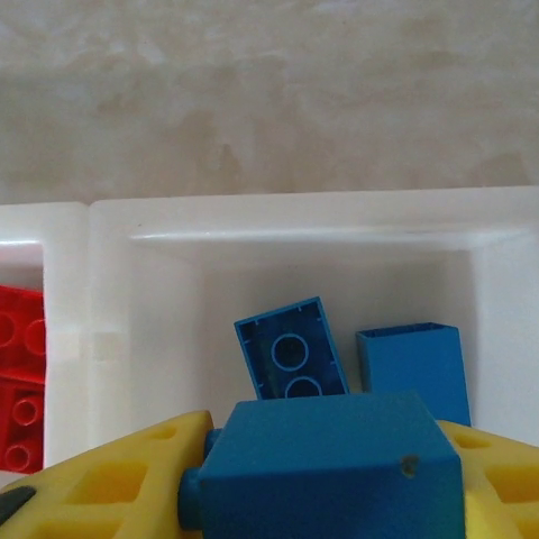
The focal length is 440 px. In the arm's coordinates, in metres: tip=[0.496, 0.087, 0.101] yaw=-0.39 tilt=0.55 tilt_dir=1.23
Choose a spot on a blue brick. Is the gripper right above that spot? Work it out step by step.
Blue brick: pixel (329, 466)
Where the gripper would land: (315, 441)
Error right in the image: about 0.003 m
Error up in the image: about 0.005 m (as if seen from straight overhead; perspective puts the point's pixel below the landing spot)
Image right, in the arm's axes = (cos(yaw), sin(yaw)) = (cos(-0.39), sin(-0.39)) = (0.925, -0.380)
Image up, in the arm's axes = (-sin(yaw), cos(yaw)) = (0.380, 0.925)
Move = error right * image right + error up * image up = 0.003 * (0.925, -0.380) + 0.005 * (0.380, 0.925) = (0.005, 0.003) m
New position = tip + move = (0.496, 0.087) + (0.005, 0.003) = (0.501, 0.090) m
Distance to move = sqrt(0.005^2 + 0.003^2) = 0.006 m
Lined up (within 0.02 m)? 0.006 < 0.02, so yes
